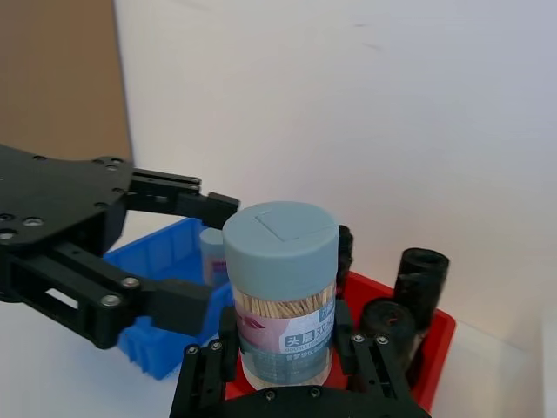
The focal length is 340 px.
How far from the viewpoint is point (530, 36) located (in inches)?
13.69

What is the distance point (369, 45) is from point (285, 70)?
0.457 feet

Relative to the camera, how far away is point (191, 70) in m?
0.651

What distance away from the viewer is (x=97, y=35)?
2.313ft

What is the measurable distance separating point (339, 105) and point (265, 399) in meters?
0.454

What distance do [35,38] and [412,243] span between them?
75.6 centimetres

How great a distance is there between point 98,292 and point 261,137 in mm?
524

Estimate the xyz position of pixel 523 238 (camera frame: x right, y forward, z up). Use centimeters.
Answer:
(30.1, 41.4, -3.5)

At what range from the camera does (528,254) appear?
417 mm

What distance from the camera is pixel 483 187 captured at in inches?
16.61

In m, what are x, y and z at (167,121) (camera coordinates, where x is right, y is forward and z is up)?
(-0.240, 0.748, 0.193)

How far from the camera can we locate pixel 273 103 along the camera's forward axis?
0.567 m

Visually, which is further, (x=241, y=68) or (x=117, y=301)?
(x=241, y=68)

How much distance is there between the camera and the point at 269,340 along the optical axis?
5.24 inches

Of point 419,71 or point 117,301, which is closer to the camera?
point 117,301

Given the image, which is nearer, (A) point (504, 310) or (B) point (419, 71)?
(B) point (419, 71)

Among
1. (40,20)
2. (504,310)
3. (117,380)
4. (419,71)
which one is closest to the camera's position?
(117,380)

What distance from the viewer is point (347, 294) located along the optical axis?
479 millimetres

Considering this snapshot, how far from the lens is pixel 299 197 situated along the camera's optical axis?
60.3 cm

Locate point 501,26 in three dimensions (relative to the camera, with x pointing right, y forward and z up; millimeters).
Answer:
(237, 359, 193)

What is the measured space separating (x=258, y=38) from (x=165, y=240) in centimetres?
35.0

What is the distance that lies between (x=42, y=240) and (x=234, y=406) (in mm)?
83

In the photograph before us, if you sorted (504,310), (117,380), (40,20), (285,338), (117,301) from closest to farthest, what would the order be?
(117,301), (285,338), (117,380), (504,310), (40,20)
